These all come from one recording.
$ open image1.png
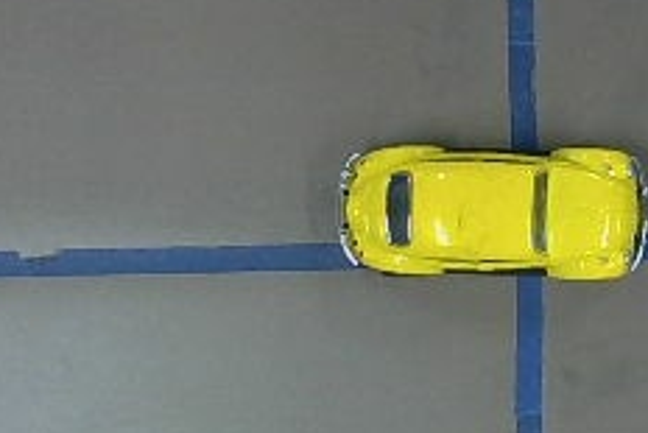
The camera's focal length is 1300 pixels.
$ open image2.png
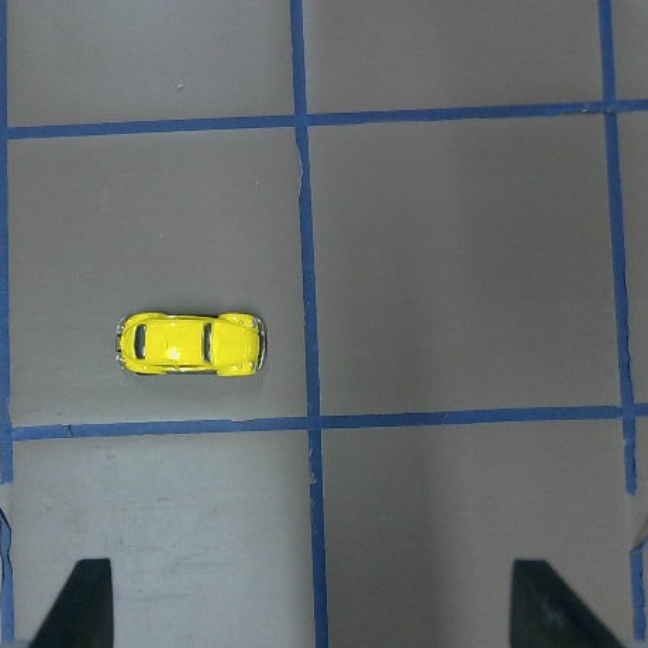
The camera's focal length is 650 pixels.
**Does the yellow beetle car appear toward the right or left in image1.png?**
right

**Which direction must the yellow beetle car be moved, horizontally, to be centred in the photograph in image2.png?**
right

